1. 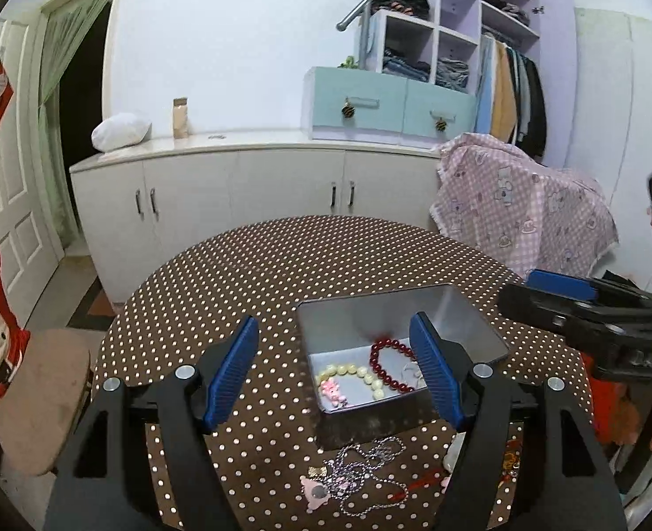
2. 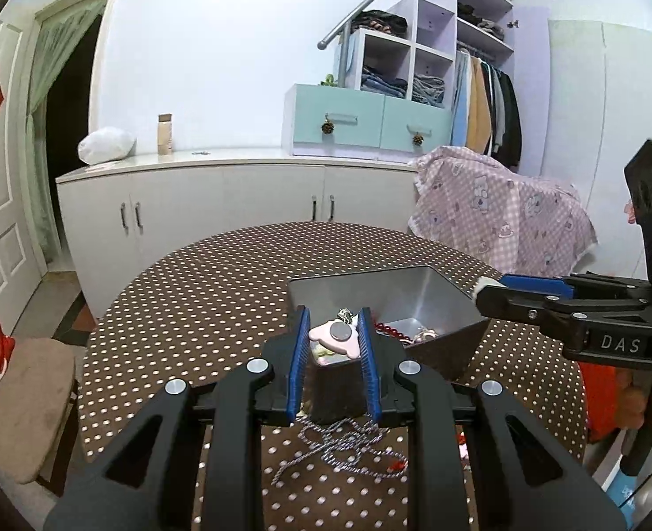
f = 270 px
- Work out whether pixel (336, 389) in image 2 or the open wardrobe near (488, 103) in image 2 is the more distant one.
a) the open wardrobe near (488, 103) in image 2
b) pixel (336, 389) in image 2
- a
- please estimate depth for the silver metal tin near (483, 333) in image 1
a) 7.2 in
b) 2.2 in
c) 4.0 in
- a
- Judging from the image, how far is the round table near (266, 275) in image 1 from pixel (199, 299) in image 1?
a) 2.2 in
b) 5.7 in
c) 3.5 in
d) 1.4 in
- c
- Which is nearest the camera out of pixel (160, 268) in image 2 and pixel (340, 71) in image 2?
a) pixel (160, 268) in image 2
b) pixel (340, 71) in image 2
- a
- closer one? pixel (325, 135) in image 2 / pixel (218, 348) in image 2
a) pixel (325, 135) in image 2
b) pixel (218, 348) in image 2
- b
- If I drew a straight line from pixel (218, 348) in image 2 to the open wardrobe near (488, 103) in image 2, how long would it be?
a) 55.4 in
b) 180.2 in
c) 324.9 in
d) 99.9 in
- a
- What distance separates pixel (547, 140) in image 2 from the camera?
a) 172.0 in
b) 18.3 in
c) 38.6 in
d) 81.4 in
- c
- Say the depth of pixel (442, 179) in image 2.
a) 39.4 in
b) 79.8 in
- a
